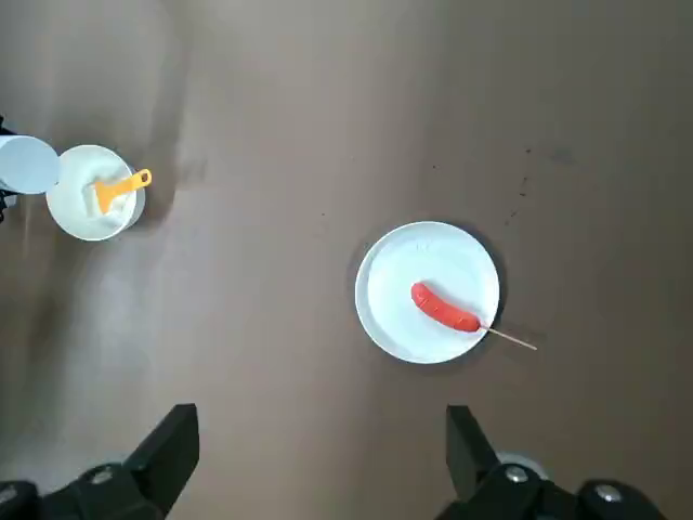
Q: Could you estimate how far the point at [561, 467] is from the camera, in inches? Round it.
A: Somewhere near 22in.
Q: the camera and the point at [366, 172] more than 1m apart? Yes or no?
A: no
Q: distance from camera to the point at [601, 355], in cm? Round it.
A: Maybe 55cm.
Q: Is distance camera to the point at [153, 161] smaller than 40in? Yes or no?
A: yes
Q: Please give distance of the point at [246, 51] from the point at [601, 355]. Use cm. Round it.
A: roughly 61cm
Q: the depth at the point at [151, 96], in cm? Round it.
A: 55cm.
